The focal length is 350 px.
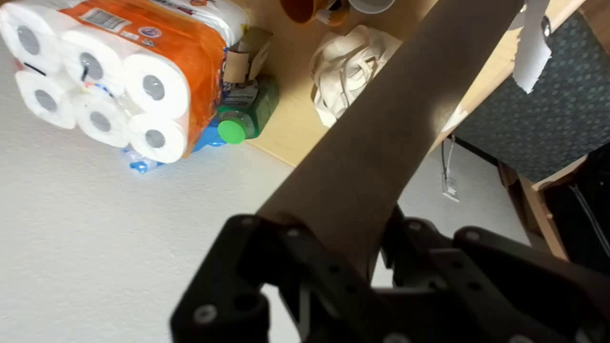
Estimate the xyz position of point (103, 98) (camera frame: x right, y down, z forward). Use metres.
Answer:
(-0.349, -0.126, 0.598)

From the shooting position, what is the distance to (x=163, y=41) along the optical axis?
22.25 inches

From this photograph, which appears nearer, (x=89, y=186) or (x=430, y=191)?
(x=89, y=186)

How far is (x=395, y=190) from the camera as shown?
140mm

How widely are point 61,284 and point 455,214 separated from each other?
1.15 metres

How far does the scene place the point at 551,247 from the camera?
1135 millimetres

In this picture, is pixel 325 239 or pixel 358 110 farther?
pixel 358 110

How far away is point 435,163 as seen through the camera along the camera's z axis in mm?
1404

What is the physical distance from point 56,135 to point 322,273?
2.849 feet

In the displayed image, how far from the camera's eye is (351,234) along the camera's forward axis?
12.5cm

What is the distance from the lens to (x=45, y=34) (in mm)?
541

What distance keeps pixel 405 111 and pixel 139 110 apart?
1.851ft

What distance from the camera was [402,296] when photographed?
9.0 centimetres

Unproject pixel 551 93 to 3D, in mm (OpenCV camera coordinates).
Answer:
(697, -227, 1003)

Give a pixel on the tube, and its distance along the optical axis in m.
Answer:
[381,138], 0.146 m

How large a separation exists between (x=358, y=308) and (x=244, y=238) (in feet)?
0.15

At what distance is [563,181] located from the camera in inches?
47.22

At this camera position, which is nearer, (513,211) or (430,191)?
(430,191)
